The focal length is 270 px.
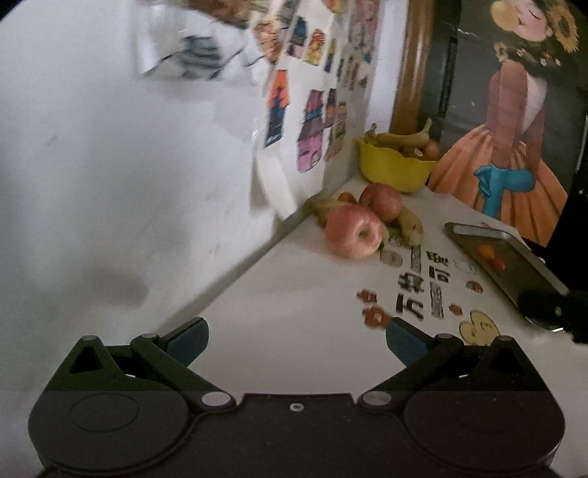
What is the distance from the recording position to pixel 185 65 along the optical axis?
0.126 meters

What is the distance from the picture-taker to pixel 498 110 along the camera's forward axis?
2.184 ft

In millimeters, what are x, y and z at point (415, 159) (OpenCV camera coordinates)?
(254, -205, 525)

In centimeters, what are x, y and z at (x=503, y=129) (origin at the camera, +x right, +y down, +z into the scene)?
(72.9, -44.2, 68.8)

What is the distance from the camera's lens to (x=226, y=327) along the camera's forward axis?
0.209 meters

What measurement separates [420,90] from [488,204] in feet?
1.691

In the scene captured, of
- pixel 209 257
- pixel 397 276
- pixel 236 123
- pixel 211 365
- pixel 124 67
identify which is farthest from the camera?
pixel 397 276

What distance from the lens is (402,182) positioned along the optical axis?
58.1 cm

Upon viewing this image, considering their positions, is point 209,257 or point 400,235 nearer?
point 209,257

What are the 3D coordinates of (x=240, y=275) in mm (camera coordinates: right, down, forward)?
(-61, 22, 294)

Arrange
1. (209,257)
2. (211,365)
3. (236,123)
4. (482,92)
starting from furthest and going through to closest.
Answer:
(482,92)
(209,257)
(236,123)
(211,365)

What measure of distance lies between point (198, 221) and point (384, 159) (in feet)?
1.585

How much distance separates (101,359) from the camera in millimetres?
68

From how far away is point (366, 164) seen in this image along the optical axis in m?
0.606

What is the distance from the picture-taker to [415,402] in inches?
2.16

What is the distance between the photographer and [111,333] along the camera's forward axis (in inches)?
5.55

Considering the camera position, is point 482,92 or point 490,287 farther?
point 482,92

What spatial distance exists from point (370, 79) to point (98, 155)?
0.710m

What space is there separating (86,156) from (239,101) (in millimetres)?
132

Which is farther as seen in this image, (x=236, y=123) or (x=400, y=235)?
(x=400, y=235)

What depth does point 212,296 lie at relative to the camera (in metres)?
0.253

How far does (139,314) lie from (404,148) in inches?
23.74

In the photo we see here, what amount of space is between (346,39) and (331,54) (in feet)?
0.317
